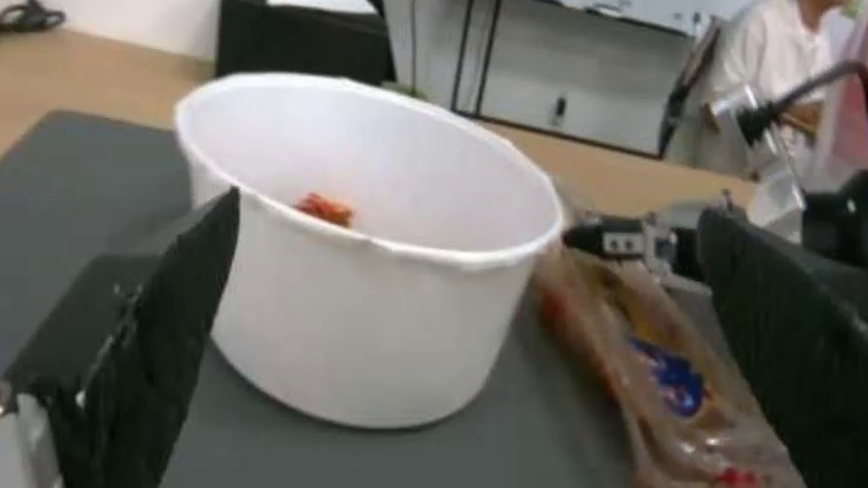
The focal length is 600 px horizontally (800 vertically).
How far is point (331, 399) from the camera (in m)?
0.30
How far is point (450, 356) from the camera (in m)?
0.31
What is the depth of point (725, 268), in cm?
11.6
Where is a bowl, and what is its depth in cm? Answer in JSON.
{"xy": [372, 250], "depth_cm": 26.2}
